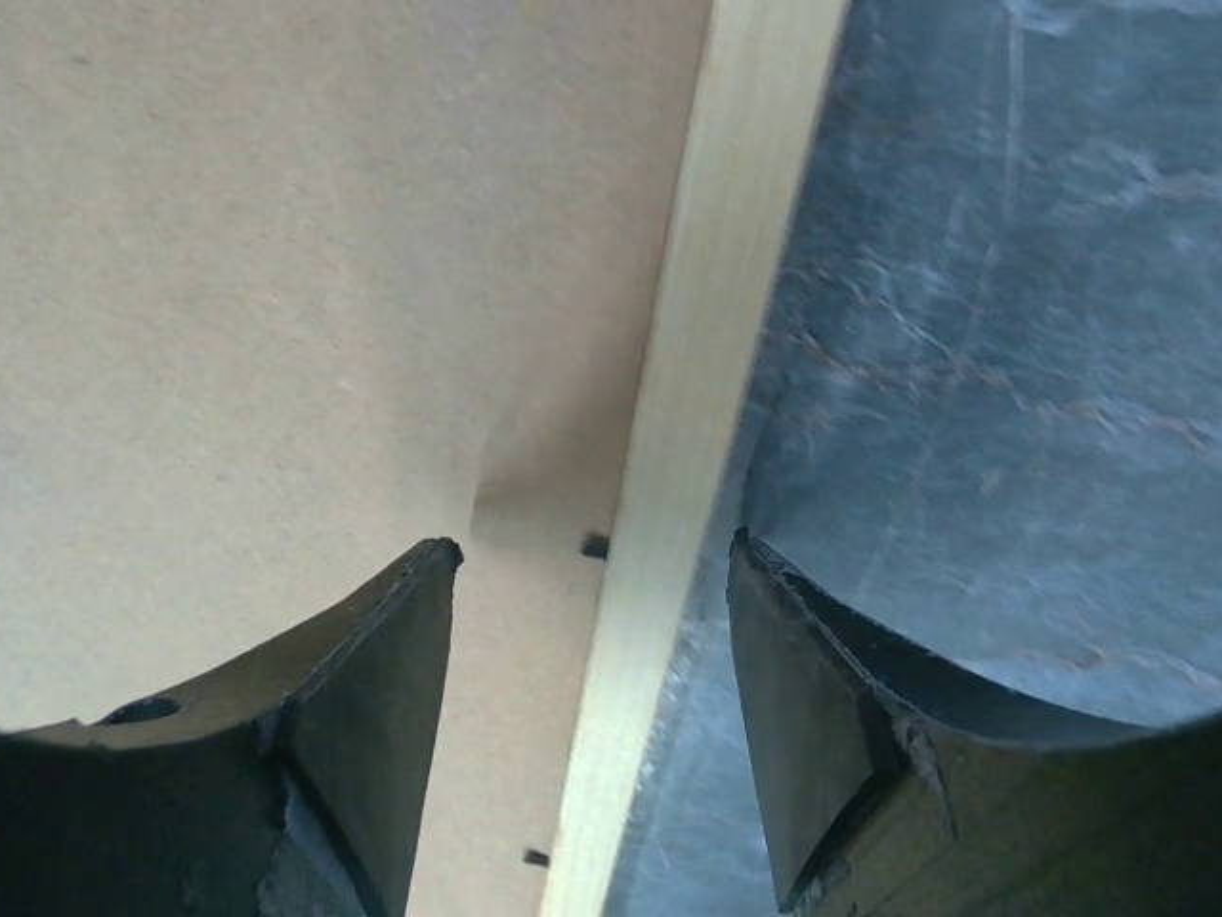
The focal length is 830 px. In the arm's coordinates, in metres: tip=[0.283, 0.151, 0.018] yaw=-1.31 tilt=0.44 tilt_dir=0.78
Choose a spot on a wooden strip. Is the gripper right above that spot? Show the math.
Wooden strip: pixel (772, 39)
Where the gripper would land: (598, 530)
Offset right in the image ≈ 0.024 m
Offset up in the image ≈ 0.084 m
Image right, in the arm's axes = (cos(yaw), sin(yaw)) = (cos(-1.31), sin(-1.31)) = (0.258, -0.966)
Image up, in the arm's axes = (-sin(yaw), cos(yaw)) = (0.966, 0.258)
Move = offset right × image right + offset up × image up = 0.024 × (0.258, -0.966) + 0.084 × (0.966, 0.258) = (0.087, -0.002) m
Target = tip + move = (0.283, 0.151) + (0.087, -0.002) = (0.370, 0.149) m
Length of the move = √(0.087² + (-0.002)²) = 0.087 m
Lined up (within 0.02 m)? 0.087 ≥ 0.02, so no
